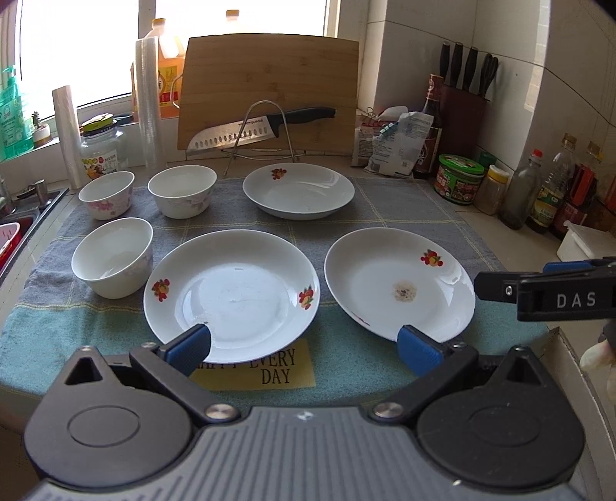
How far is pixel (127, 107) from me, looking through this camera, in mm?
575 mm
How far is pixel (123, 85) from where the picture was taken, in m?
0.565 m
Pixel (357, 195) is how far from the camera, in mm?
509 mm
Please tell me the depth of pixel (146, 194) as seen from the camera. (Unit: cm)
46.3 cm
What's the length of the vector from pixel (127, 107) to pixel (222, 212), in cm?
49.1 cm
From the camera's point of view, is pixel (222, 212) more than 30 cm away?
Yep
